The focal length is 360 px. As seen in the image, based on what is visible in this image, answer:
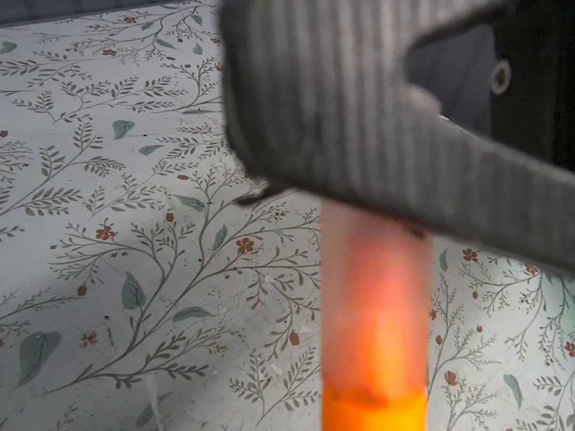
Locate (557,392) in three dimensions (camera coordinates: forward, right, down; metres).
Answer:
(0.265, 0.236, 0.146)

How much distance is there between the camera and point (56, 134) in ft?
1.294

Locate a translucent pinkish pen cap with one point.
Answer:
(371, 306)

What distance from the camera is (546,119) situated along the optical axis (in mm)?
63

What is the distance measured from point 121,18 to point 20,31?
0.381ft

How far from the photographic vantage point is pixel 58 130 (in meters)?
0.398

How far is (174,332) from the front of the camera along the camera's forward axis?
10.83 inches

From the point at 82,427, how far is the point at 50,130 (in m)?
0.269

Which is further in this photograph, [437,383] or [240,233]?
[240,233]

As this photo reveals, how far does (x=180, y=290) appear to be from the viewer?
29.7 centimetres

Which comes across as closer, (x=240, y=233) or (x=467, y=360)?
(x=467, y=360)

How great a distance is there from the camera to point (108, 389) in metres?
0.246

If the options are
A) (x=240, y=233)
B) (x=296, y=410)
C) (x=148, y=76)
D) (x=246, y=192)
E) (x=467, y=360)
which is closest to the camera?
(x=296, y=410)

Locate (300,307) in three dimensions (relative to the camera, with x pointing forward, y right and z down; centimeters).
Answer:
(29.8, 1.3, 7.2)

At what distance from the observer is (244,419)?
239 millimetres

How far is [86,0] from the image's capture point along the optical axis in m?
0.594

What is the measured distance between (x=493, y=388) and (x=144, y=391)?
26.1 cm
